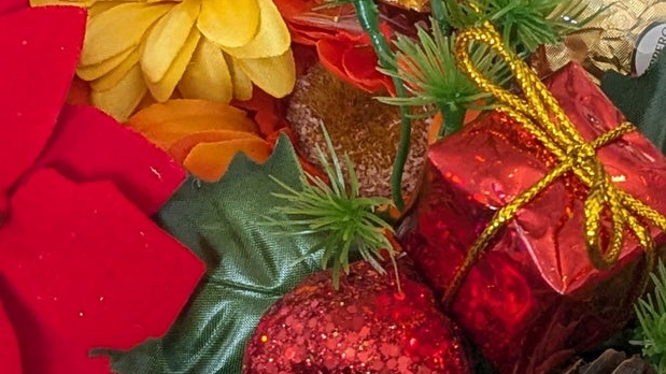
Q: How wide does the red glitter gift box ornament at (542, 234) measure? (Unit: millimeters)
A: 41 mm.
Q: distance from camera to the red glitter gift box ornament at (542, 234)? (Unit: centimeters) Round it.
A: 37 cm.
